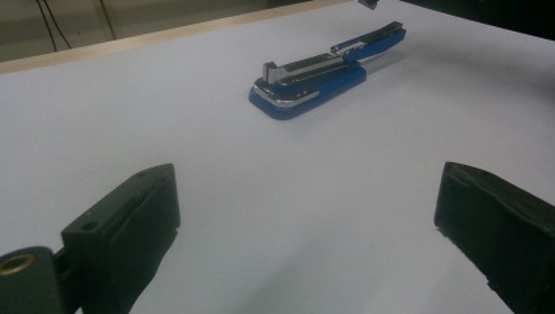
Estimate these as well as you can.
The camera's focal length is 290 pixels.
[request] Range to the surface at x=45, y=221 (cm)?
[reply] 17.6 centimeters.
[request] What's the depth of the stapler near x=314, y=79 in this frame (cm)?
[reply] 28.0 centimeters.
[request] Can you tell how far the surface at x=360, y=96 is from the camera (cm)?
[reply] 29.7 centimeters.
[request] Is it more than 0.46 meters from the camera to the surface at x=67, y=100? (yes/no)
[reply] No.
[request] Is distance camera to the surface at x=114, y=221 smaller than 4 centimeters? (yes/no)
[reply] No.
